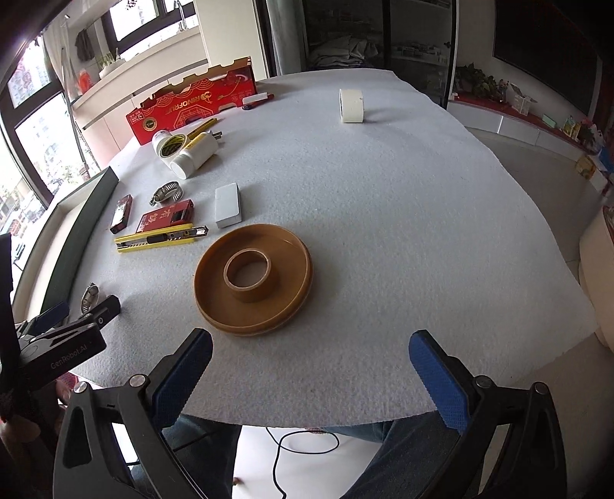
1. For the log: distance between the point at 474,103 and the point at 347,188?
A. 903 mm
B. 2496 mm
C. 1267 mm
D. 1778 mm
D
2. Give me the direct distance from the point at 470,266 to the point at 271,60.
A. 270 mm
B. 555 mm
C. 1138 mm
C
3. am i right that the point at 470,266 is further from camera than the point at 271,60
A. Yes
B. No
B
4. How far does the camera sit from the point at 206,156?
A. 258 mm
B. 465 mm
A
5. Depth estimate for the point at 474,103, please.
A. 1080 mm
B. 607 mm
A
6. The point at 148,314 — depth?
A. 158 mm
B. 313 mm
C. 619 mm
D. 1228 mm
A
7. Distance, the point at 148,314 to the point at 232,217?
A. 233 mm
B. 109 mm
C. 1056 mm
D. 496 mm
B
